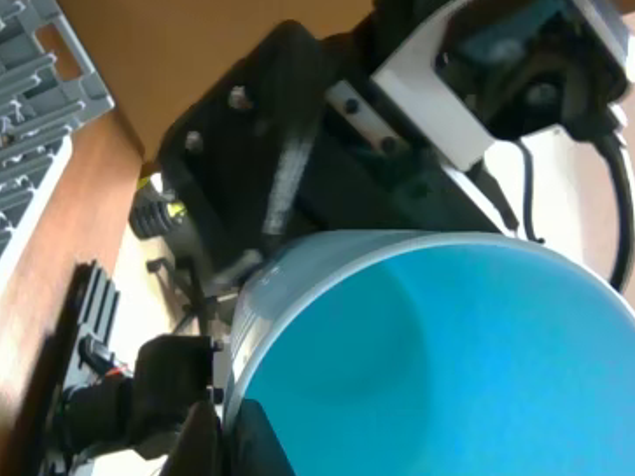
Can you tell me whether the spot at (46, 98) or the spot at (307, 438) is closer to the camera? spot at (307, 438)
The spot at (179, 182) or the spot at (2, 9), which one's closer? spot at (179, 182)
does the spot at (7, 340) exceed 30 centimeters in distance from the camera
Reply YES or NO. YES
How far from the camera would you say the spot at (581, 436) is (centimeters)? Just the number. 12.0
